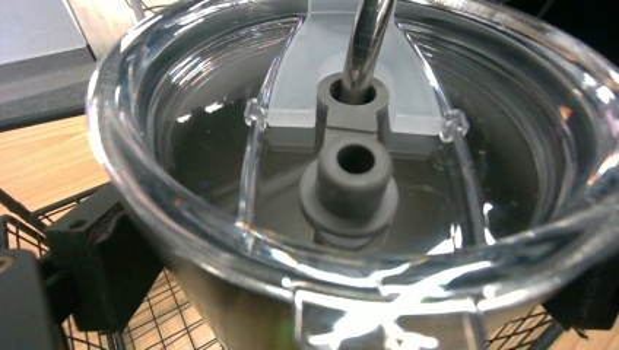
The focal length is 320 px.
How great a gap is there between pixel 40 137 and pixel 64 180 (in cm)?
6.0

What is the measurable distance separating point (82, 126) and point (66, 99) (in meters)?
1.217

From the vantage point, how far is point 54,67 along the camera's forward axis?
4.340 ft

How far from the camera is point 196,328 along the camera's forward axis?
0.576 feet

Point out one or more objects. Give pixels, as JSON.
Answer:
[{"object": "lidded steel tumbler", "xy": [351, 181]}]

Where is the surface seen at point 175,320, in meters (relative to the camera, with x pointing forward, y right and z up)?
(0.179, -0.076, -0.082)

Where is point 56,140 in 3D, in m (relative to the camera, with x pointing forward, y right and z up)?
(0.263, -0.212, 0.029)

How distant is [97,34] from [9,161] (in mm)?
1673

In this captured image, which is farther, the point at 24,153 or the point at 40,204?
the point at 24,153

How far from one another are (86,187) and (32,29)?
4.778 ft

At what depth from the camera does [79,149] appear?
258 millimetres

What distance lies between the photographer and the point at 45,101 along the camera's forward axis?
3.941 feet

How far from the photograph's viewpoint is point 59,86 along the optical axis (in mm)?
1256

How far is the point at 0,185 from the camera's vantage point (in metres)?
0.232

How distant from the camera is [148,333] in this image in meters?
0.174

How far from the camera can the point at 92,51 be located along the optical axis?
4.549 ft
